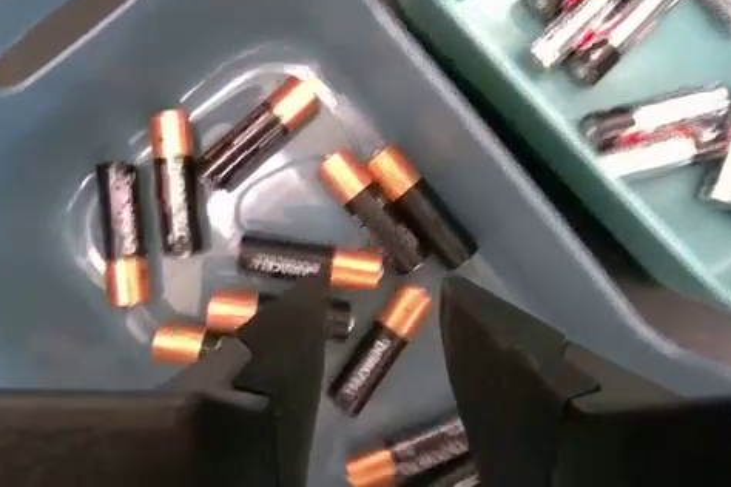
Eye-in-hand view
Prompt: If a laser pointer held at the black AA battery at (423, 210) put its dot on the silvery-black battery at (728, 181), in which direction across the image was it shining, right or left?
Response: Right.

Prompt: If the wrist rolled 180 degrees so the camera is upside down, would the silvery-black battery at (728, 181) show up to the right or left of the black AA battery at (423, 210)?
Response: Left.

